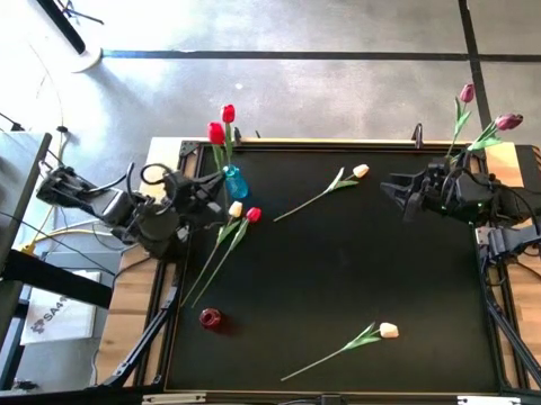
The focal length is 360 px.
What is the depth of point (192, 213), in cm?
74.4
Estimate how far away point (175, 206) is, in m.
0.724
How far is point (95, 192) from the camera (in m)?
0.711
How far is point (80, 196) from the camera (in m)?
0.711
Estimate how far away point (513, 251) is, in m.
0.886
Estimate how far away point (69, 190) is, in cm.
71.9
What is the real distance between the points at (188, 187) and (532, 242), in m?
0.794
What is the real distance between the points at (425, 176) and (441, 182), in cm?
9.6
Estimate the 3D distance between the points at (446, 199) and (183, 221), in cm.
53.5
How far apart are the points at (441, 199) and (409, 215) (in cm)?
8.1
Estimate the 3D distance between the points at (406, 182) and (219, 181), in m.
0.413
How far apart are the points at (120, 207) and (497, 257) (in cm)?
87.5
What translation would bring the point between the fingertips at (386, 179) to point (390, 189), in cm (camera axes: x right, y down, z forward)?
0.4, 2.3, -3.2
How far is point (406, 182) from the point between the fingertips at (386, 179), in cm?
4.8
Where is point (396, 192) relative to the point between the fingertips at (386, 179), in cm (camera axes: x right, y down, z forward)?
1.5, 3.1, -3.9
